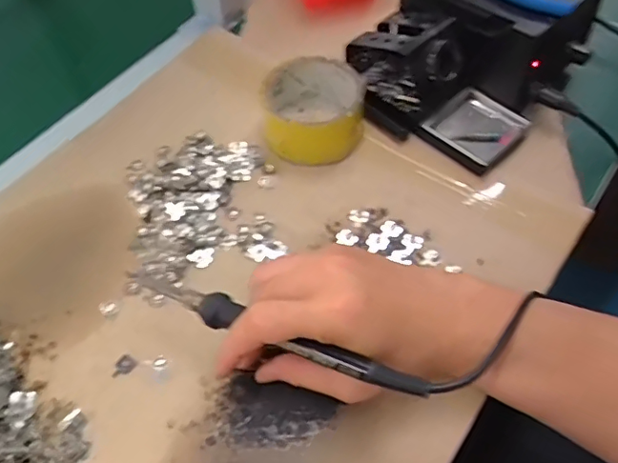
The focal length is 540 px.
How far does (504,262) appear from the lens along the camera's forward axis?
41.5 centimetres

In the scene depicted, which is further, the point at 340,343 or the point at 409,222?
the point at 409,222

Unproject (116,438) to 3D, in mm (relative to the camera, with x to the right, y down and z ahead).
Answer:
(-124, 134, 348)

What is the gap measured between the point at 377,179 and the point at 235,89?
19.3cm

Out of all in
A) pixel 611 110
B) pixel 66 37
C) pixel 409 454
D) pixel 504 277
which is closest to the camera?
pixel 409 454

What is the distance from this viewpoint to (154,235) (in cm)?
42.9

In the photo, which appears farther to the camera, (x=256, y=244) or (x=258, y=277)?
(x=256, y=244)

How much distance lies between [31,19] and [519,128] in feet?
2.482

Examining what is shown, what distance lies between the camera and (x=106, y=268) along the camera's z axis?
41.6cm

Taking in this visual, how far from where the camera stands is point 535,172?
451 mm

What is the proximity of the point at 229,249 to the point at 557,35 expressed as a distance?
31.3cm

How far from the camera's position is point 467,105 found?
48.6 centimetres

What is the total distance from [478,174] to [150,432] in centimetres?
31.8

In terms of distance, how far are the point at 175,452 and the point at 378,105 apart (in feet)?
1.078

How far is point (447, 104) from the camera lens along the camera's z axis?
472 millimetres

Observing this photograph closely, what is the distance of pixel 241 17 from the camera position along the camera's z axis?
585mm

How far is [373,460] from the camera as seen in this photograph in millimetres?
336

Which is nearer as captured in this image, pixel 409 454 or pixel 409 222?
pixel 409 454

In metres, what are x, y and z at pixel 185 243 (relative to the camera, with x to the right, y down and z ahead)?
(-0.097, 0.009, 0.423)

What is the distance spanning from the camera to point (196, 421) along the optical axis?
35.1cm

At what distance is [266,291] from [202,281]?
0.311 feet

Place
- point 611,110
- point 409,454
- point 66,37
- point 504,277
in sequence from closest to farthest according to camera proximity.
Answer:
point 409,454 < point 504,277 < point 611,110 < point 66,37

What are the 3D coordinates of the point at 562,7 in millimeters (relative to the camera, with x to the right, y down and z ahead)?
(200, -177, 425)
